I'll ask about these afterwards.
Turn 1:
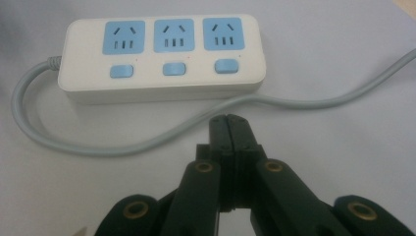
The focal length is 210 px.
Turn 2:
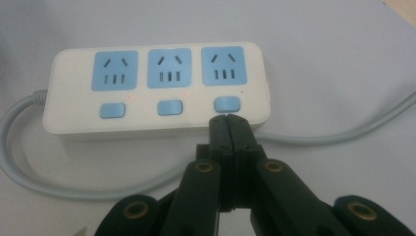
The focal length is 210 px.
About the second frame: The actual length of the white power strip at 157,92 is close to 0.167 m.
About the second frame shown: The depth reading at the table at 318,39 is 0.210 m.
